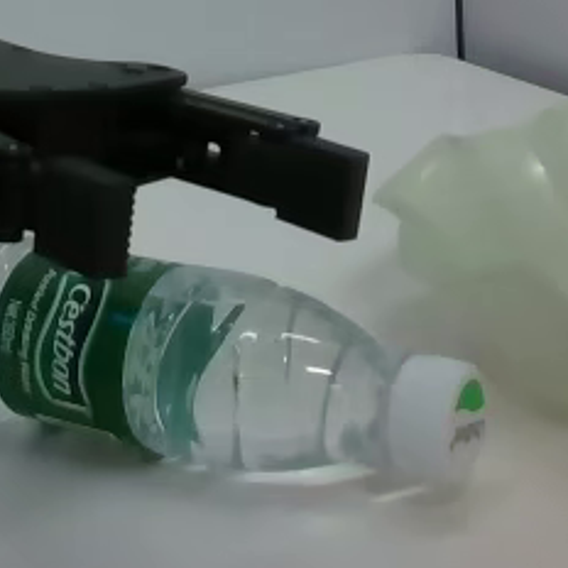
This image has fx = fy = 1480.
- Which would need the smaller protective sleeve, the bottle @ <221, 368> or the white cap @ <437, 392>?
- the white cap
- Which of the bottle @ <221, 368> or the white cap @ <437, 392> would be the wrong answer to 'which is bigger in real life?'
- the white cap
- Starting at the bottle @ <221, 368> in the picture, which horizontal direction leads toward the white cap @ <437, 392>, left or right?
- right
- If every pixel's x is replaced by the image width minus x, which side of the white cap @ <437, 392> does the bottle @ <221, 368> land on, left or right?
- right
